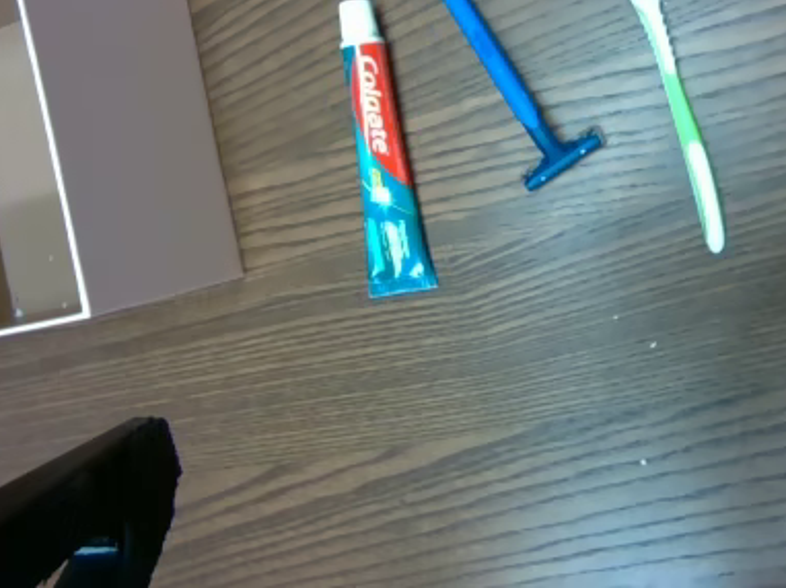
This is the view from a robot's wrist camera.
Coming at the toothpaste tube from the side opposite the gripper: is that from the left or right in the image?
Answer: left
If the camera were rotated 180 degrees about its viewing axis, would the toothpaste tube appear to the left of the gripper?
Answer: no
